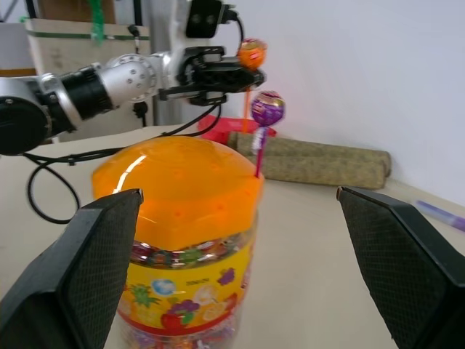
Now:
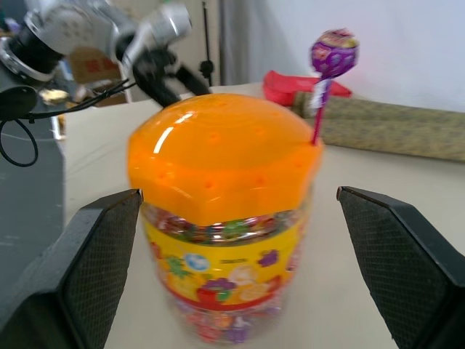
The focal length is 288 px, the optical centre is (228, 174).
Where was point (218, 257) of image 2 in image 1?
[184, 279]
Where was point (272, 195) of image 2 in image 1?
[230, 219]
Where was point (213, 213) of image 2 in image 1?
[183, 237]
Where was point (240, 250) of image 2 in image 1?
[204, 270]
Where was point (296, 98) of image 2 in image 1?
[229, 137]
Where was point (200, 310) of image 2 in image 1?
[163, 338]
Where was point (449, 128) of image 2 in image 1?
[353, 161]
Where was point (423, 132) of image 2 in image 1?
[335, 165]
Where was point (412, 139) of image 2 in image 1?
[328, 171]
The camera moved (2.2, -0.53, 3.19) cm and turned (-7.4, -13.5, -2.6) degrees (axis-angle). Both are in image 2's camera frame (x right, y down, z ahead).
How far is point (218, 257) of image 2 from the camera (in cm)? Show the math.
Same point in image 1: (184, 279)
Lens distortion: small
Without the rotation = (184, 279) rotated by (7.4, 13.5, 2.6) degrees = (249, 237)
Shift in x = 249 − 218 = 31 px
Pixels from centre = 249 − 228 = 21 px
Depth = (focal length × move right − pixels from centre × move ahead) ÷ shift = (288 × 2.2 − 21 × 3.19) ÷ 31 = (633.6 − 66.99) ÷ 31 = 566.61 ÷ 31 = 18.3 cm
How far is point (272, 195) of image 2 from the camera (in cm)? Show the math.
Same point in image 1: (230, 219)
Lens distortion: small
Without the rotation = (230, 219) rotated by (7.4, 13.5, 2.6) degrees = (298, 184)
Shift in x = 298 − 272 = 26 px
Pixels from centre = 298 − 228 = 70 px
Depth = (focal length × move right − pixels from centre × move ahead) ÷ shift = (288 × 2.2 − 70 × 3.19) ÷ 26 = (633.6 − 223.3) ÷ 26 = 410.3 ÷ 26 = 15.8 cm
